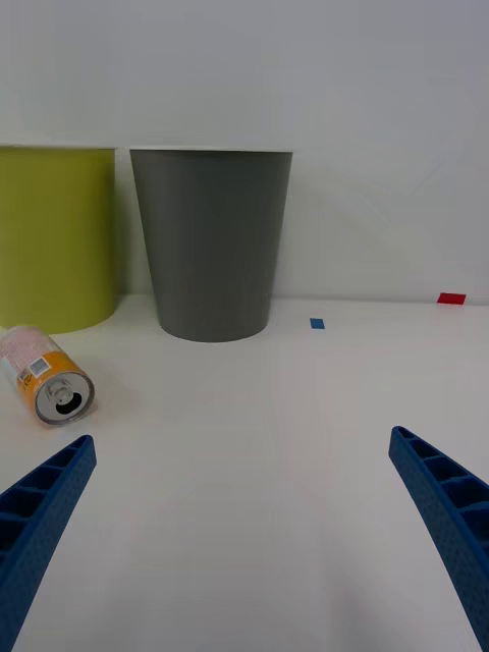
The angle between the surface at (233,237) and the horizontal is 82 deg.
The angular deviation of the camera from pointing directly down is 67 deg.
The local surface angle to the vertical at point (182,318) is 5 deg.
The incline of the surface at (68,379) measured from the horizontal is 74 deg.
